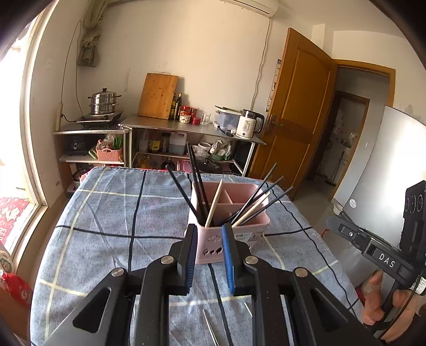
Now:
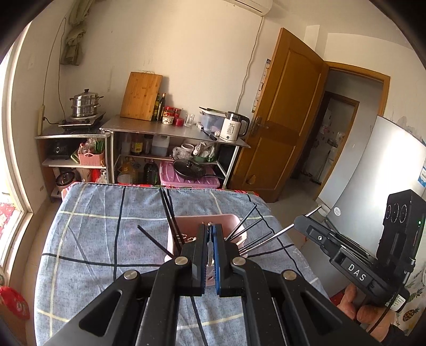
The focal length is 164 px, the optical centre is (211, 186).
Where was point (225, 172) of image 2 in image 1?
[241, 170]
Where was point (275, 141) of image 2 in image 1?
[290, 139]
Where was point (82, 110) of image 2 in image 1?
[101, 108]
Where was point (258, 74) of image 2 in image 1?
[270, 75]
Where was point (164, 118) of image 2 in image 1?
[181, 117]
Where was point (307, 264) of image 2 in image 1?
[327, 247]
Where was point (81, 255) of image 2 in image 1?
[97, 227]
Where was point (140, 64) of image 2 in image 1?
[156, 66]
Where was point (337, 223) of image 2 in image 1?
[353, 216]
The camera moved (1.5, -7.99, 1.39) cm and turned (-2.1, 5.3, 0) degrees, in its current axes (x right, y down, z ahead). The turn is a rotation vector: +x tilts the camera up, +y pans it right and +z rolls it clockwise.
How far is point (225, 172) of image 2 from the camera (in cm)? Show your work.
In image 1: (241, 170)
Lens distortion: small
Corrected for the turn = (241, 170) rotated by (2.1, -5.3, 0) degrees = (226, 164)
Parallax in y = 164 − 172 = -8 px, too small to triangulate
Depth by eye ≈ 155.0 cm
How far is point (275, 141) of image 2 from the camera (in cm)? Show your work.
In image 1: (290, 139)
Lens distortion: too large to triangulate
Depth by eye ≈ 153.8 cm
